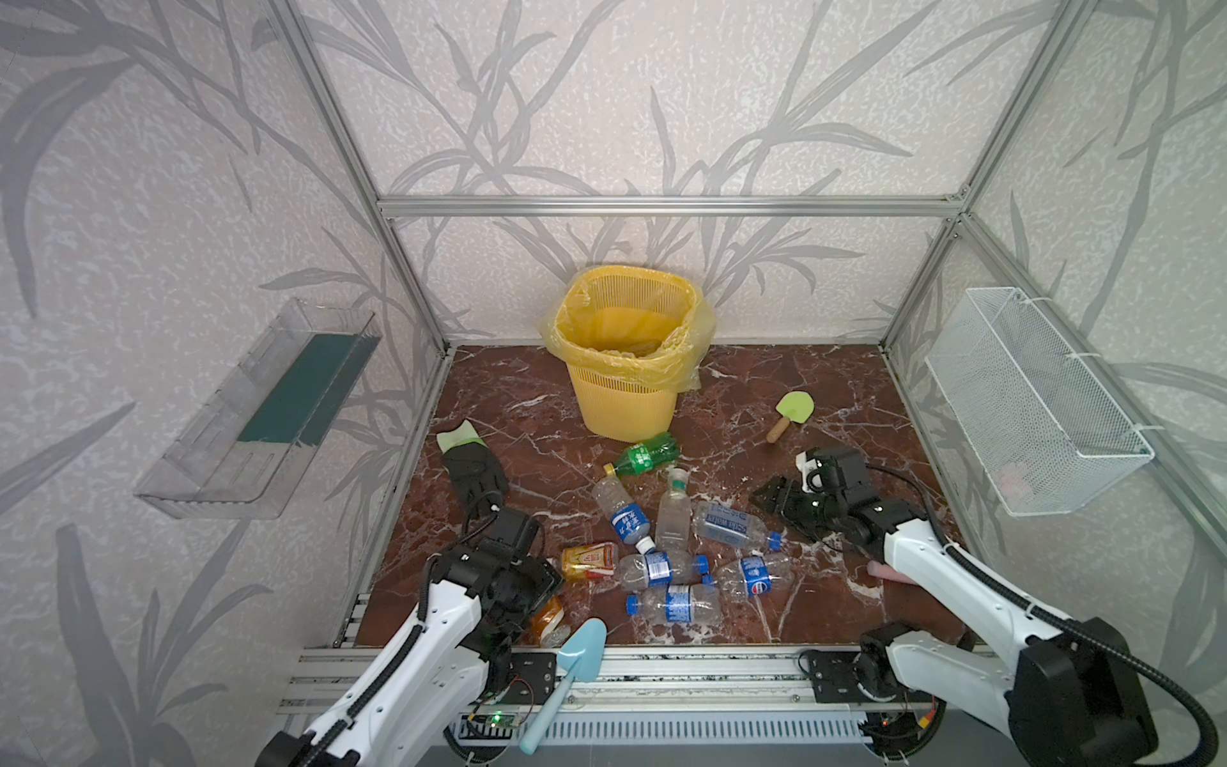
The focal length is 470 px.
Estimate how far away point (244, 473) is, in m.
0.622
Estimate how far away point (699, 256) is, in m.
1.098
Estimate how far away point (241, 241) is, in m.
0.671
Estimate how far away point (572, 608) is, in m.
0.827
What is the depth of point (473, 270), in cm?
111.4
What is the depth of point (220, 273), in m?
0.633
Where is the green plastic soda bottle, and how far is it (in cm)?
(662, 449), 97.3 cm
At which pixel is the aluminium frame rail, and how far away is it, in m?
(390, 206), 0.961 m
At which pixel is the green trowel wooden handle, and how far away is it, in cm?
(798, 406), 110.7 cm
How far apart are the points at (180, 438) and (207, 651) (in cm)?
28.6
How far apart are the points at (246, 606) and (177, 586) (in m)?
0.120
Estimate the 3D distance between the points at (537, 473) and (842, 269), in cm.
84.9
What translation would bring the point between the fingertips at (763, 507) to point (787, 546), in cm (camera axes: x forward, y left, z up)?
3.6, -5.3, -8.5
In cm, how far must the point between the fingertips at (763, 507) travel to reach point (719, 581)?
15.3
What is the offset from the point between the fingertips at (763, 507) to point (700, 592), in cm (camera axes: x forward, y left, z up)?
-3.3, 11.9, -14.0
